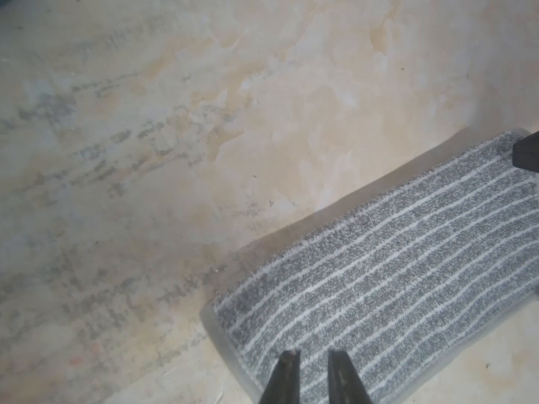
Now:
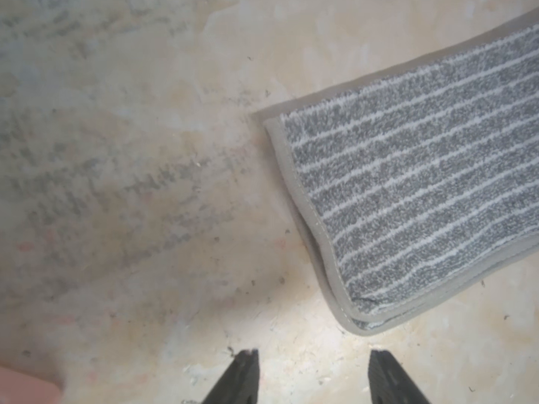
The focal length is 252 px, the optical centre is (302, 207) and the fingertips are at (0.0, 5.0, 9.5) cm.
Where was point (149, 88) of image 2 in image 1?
[173, 213]
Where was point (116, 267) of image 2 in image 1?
[152, 368]
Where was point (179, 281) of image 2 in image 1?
[205, 373]
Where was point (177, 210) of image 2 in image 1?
[201, 312]
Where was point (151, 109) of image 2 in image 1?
[176, 230]
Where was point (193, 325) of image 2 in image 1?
out of view
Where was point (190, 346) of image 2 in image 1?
out of view
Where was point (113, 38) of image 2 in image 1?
[142, 176]
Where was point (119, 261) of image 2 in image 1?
[154, 362]
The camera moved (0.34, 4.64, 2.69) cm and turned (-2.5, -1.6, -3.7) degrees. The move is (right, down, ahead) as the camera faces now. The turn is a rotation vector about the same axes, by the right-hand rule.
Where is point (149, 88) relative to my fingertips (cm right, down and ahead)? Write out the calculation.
In image 1: (173, 213)
Lens distortion: small
Corrected for the turn = (173, 213) rotated by (2.5, 1.6, 3.7) degrees = (182, 194)
Shift in y = 194 − 88 = 106 px
Pixels from centre = 194 − 207 = -13 px
Depth = (focal length × move down − pixels from centre × move ahead) / shift = (252 × 4.64 − (-13) × 2.69) / 106 = (1169.28 − (-34.97)) / 106 = 1204.25 / 106 = 11.4 cm
Right of the camera ≈ -7.0 cm
Down from the camera ≈ -5.0 cm
Offset = (right, down, depth) − fingertips = (-7.0, -5.0, 11.4) − (0.0, 5.0, 9.5) = (-7.0, -10.0, 1.9) cm
Between the fingers? no
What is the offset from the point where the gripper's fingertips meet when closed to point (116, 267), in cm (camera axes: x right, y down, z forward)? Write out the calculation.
In image 1: (152, 368)
Lens distortion: small, but non-square pixels can throw off triangulation
Estimated depth ≈ 12.1 cm
Right of the camera ≈ -9.0 cm
Down from the camera ≈ 2.7 cm
Offset = (right, down, depth) − fingertips = (-9.0, 2.7, 12.1) − (0.0, 5.0, 9.5) = (-9.0, -2.3, 2.6) cm
Between the fingers? no
